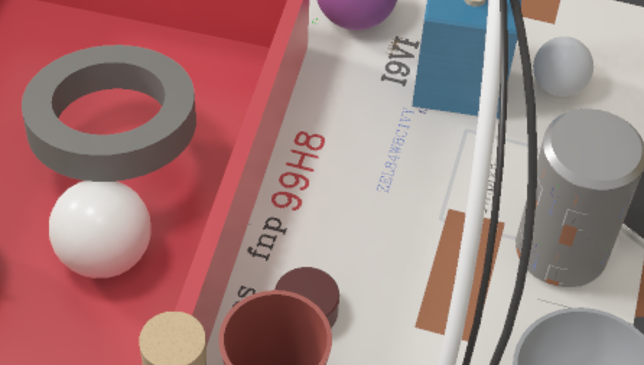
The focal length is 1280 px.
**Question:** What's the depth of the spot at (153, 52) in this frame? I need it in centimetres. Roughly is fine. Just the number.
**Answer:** 91

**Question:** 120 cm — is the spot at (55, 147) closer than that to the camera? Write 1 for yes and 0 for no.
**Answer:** 1

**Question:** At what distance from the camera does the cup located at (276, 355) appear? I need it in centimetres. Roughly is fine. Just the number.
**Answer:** 82

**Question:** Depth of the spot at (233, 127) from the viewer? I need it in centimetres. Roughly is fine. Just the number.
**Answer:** 96

